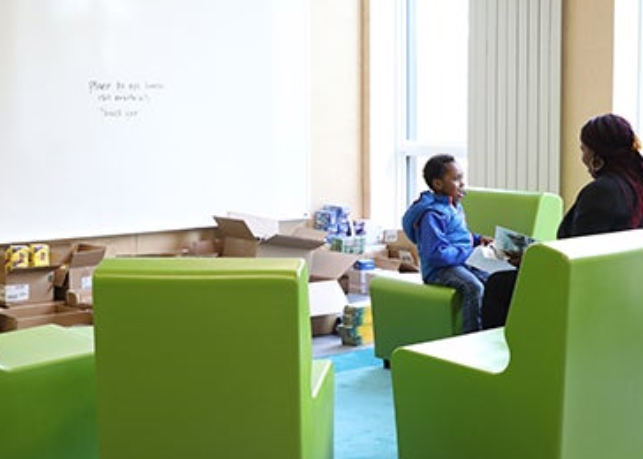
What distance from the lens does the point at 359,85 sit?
809cm

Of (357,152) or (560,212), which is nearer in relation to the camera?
(560,212)

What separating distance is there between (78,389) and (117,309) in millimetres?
944

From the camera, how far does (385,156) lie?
8271 mm

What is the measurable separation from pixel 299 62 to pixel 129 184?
1510mm

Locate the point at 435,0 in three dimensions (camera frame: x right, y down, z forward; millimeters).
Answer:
(782, -1571, 8034)

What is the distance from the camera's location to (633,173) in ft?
15.4

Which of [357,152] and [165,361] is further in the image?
[357,152]

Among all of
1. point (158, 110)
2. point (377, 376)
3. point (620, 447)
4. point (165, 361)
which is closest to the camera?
point (165, 361)

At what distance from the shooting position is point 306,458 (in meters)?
3.43

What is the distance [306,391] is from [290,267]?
1.22ft

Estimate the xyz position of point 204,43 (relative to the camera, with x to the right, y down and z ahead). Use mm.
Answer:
(-715, -1133, 7122)

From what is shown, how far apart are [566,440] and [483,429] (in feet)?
1.03

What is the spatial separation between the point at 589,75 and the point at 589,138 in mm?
2063

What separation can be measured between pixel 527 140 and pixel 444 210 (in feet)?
5.42

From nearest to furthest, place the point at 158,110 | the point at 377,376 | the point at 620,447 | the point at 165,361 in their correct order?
1. the point at 165,361
2. the point at 620,447
3. the point at 377,376
4. the point at 158,110

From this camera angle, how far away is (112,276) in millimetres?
3348

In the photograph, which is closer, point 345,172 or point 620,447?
point 620,447

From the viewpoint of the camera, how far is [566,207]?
6933mm

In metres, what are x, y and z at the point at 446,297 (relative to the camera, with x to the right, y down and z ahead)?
(0.59, 0.32, 5.59)

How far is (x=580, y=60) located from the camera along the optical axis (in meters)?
6.74

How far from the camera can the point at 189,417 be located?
340 centimetres

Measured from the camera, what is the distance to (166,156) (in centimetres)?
701
